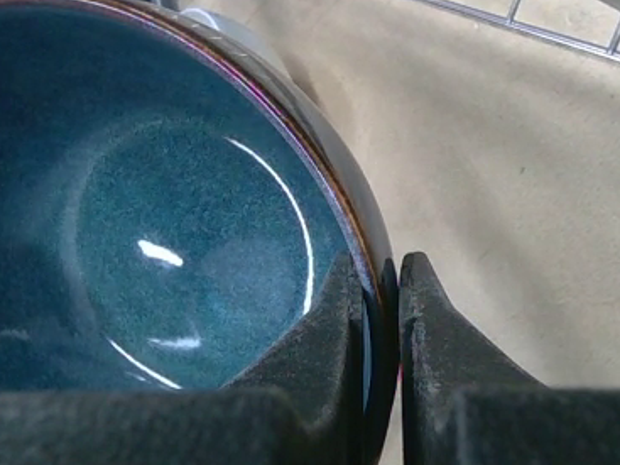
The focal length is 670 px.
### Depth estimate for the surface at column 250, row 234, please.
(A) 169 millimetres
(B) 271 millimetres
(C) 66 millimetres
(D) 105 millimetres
A

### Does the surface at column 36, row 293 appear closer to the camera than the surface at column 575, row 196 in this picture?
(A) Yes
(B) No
A

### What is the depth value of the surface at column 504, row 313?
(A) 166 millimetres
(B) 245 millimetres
B

